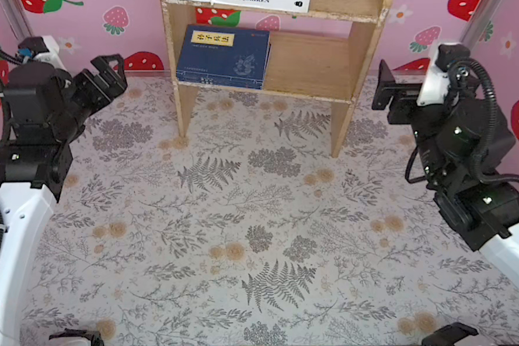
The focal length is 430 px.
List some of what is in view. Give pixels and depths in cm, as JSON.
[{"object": "blue book", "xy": [232, 57], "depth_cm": 91.3}]
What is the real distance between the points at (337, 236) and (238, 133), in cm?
35.1
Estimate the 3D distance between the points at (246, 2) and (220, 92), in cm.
48.5
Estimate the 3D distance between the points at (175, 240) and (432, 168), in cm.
56.6
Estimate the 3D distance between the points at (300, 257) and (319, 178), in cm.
20.4
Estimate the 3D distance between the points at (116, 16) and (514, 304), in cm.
110.9
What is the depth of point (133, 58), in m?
1.243
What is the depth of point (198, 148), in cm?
107.6
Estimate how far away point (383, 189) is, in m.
1.009
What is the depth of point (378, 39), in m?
0.770
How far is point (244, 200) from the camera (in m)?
0.985
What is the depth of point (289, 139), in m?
1.095
